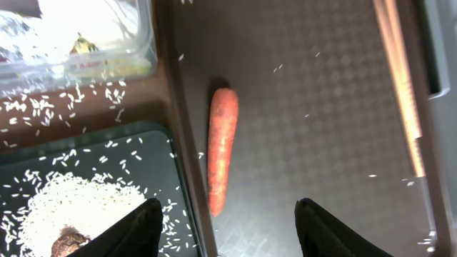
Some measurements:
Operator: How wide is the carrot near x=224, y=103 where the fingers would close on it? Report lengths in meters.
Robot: 0.024 m
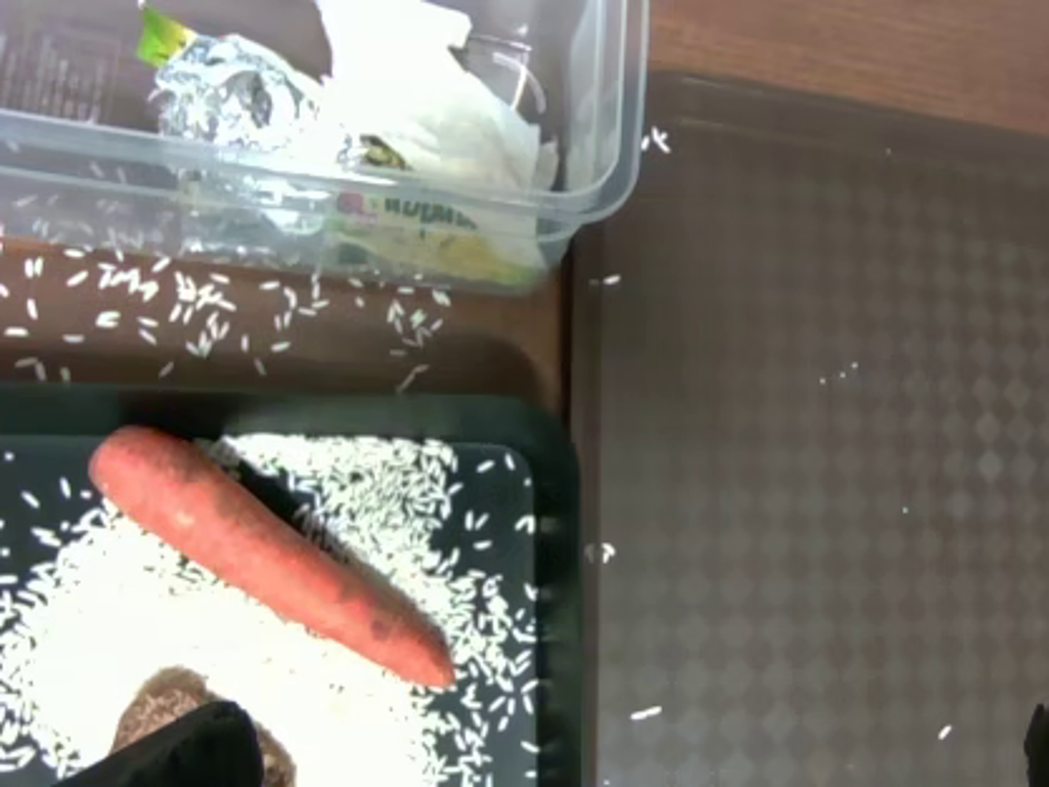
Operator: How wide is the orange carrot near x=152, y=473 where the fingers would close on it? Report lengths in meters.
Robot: 0.024 m
